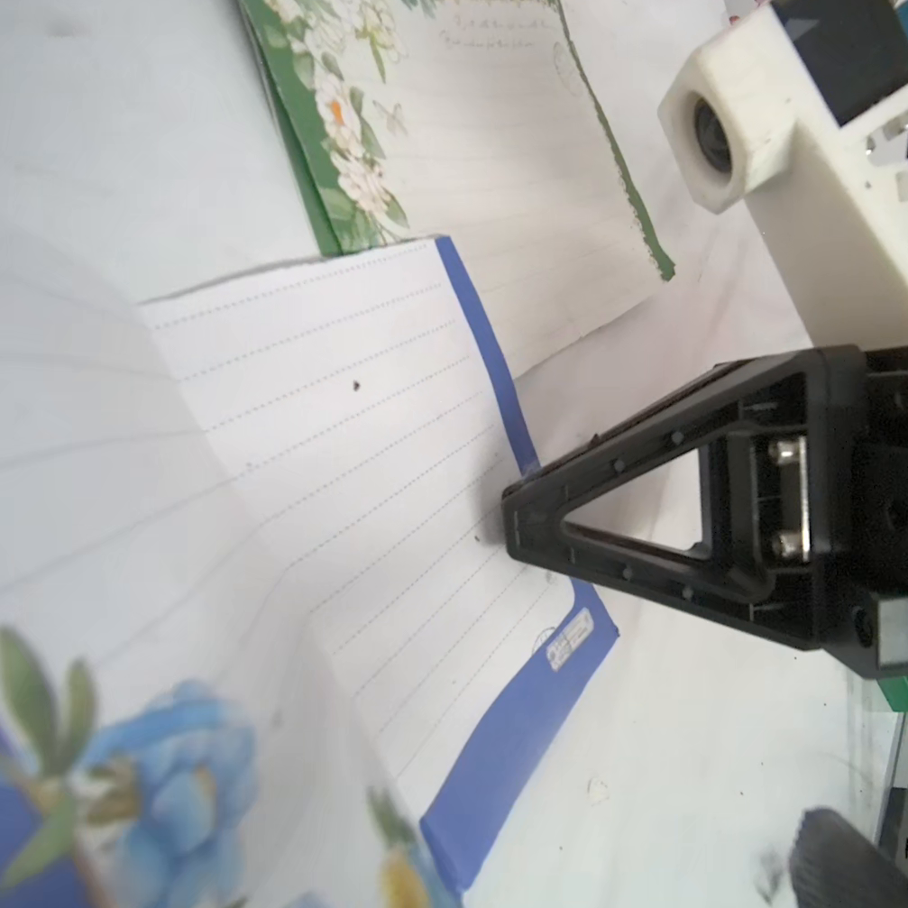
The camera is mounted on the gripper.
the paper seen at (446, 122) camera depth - 7.1 inches
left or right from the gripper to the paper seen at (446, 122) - Left
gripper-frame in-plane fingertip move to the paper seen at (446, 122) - Left by 0.9 inches, then up by 4.0 inches
